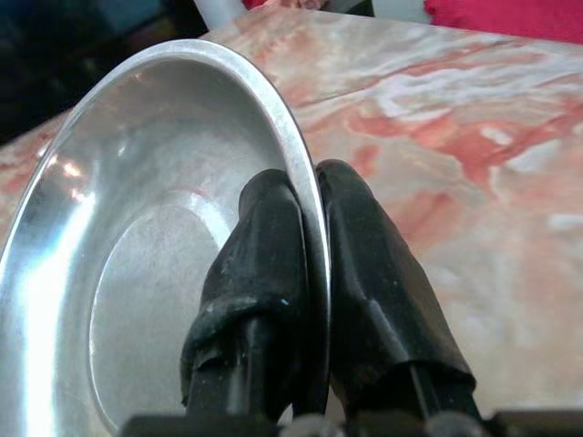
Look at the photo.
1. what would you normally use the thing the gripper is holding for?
it's normally used for holding or serving food.
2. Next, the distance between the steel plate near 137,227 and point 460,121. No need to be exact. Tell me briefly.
Looks like 20 centimetres.
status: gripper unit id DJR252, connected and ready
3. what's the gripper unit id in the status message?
the gripper unit id is DJR252.
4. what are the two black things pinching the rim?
they're the gripper's fingers.
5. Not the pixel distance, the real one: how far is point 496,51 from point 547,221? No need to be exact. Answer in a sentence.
It comes to 17 centimetres.
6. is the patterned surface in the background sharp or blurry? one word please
blurry
